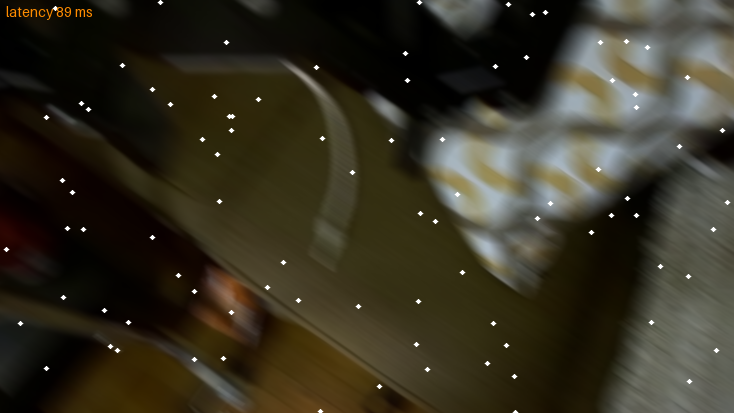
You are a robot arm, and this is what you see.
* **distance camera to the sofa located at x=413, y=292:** 568 millimeters
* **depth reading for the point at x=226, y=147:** 641 millimeters
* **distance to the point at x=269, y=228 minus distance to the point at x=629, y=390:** 117 millimeters
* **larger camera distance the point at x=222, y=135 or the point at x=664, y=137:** the point at x=222, y=135
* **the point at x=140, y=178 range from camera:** 638 millimeters
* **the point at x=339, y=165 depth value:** 632 millimeters
